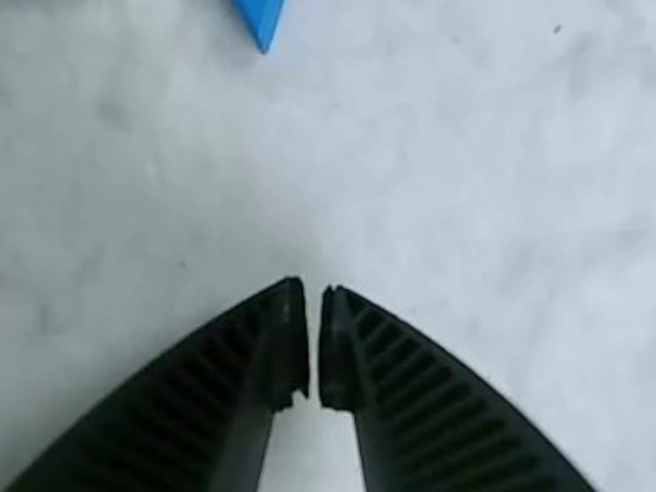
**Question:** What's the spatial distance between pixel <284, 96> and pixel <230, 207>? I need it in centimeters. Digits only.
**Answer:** 2.2

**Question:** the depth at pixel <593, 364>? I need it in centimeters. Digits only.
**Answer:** 14.3

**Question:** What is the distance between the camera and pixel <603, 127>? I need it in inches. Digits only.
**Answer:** 5.6

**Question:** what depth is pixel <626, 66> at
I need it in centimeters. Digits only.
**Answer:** 14.2

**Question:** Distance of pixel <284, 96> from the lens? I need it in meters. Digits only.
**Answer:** 0.142

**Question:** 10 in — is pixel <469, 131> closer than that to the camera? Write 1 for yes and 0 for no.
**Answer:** 1

